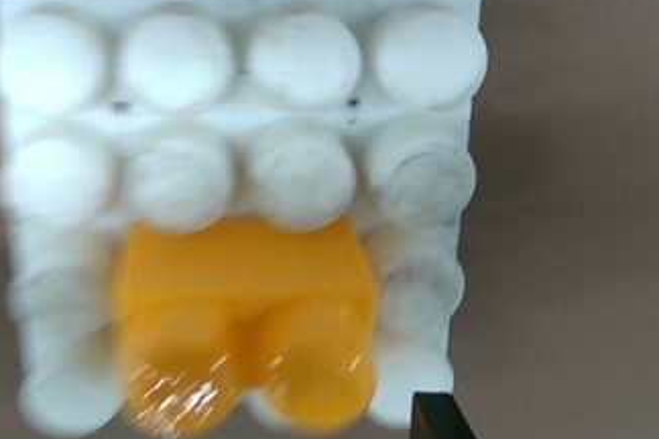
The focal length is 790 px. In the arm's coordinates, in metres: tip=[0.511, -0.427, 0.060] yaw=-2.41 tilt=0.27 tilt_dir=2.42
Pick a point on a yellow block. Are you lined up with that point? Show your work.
Yellow block: at (238, 295)
Where the gripper would land: (184, 360)
Gap right in the picture: about 0.013 m
Gap up in the picture: about 0.008 m
Picture right, in the arm's axes = (cos(yaw), sin(yaw)) = (cos(-2.41), sin(-2.41)) = (-0.744, -0.668)
Picture up, in the arm's axes = (-sin(yaw), cos(yaw)) = (0.668, -0.744)
Move = gap right * picture right + gap up * picture up = 0.013 * (-0.744, -0.668) + 0.008 * (0.668, -0.744) = (-0.004, -0.015) m
New position = tip + move = (0.511, -0.427) + (-0.004, -0.015) = (0.507, -0.442) m
Length of the move = sqrt((-0.004)^2 + (-0.015)^2) = 0.016 m
Lined up (within 0.02 m)? 0.016 < 0.02, so yes
